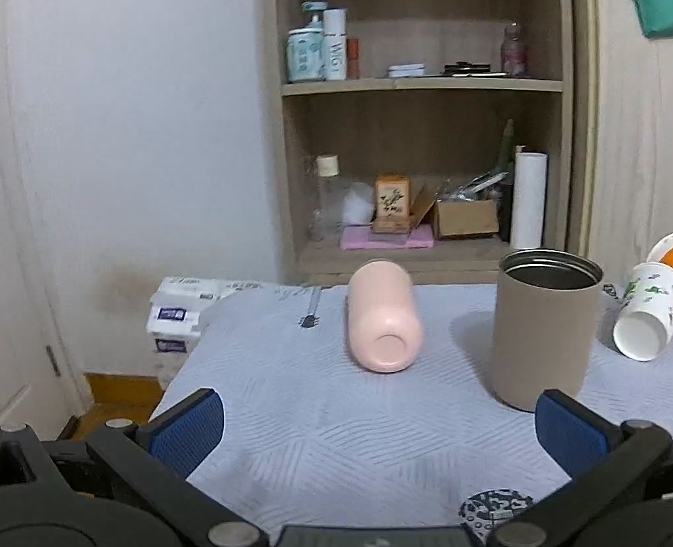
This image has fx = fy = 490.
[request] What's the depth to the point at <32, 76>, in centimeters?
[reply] 110.3 centimeters.
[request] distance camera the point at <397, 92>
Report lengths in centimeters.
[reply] 98.8 centimeters.
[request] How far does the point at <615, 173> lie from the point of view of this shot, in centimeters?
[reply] 67.7 centimeters.
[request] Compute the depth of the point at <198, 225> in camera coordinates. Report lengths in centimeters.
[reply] 123.2 centimeters.
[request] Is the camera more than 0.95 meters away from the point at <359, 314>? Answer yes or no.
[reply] No.
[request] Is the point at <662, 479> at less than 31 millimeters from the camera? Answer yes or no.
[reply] No.
